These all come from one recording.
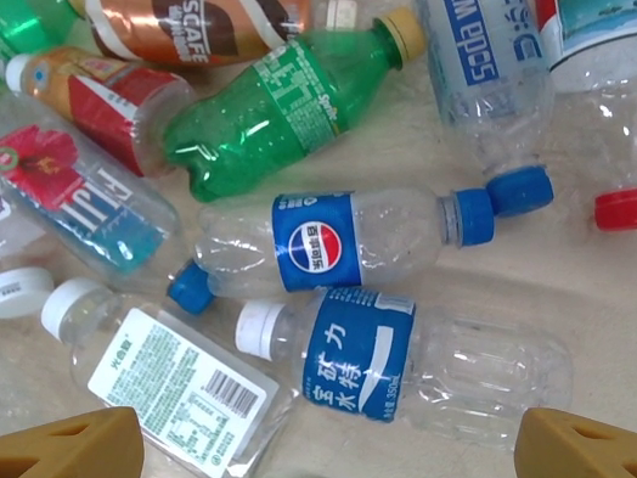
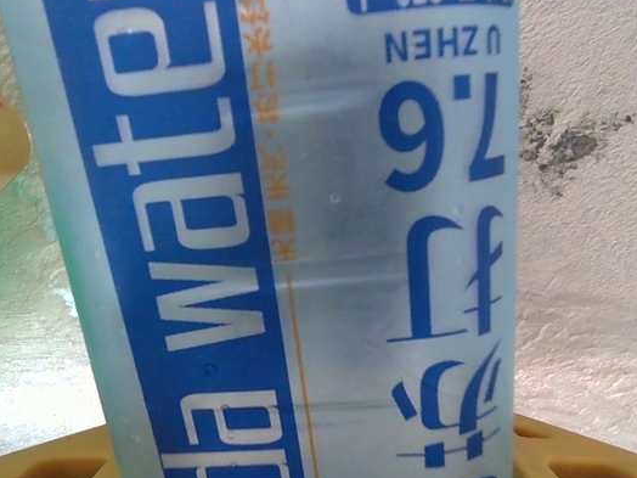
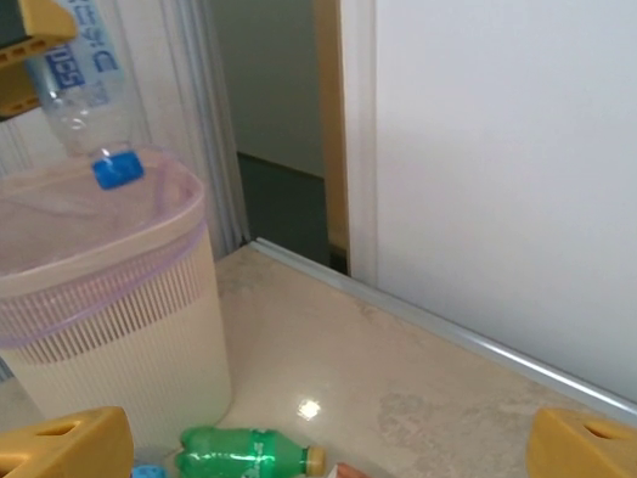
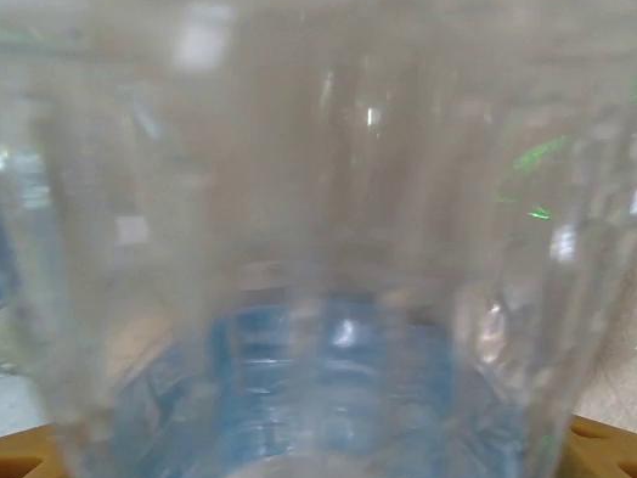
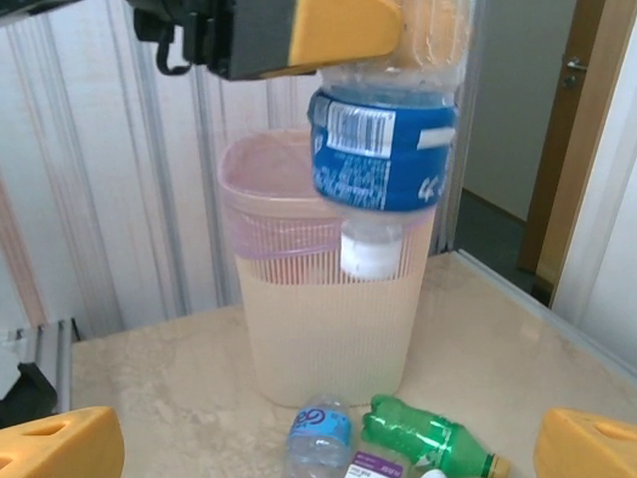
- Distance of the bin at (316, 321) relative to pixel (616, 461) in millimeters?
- Estimated: 464 millimeters.
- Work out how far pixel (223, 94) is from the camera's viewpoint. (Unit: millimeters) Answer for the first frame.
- The depth is 271 millimeters.
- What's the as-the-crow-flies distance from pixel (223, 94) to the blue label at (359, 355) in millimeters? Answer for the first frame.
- Around 162 millimeters.
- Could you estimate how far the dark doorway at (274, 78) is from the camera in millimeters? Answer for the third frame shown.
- It's 2981 millimeters away.
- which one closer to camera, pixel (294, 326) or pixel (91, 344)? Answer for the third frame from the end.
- The nearer one is pixel (91, 344).
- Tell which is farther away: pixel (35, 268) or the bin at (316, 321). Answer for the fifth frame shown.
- Pixel (35, 268), it's more distant.
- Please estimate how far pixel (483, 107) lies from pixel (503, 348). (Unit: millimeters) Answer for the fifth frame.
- approx 2648 millimeters
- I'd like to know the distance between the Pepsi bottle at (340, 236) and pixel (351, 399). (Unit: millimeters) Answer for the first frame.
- About 79 millimeters, straight-line.
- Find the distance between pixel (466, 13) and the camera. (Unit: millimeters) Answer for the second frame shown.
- Depth: 44 millimeters.
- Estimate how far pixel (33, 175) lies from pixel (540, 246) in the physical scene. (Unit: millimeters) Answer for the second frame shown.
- Somewhere around 110 millimeters.
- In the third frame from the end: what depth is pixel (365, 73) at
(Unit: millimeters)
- I'd estimate 738 millimeters.
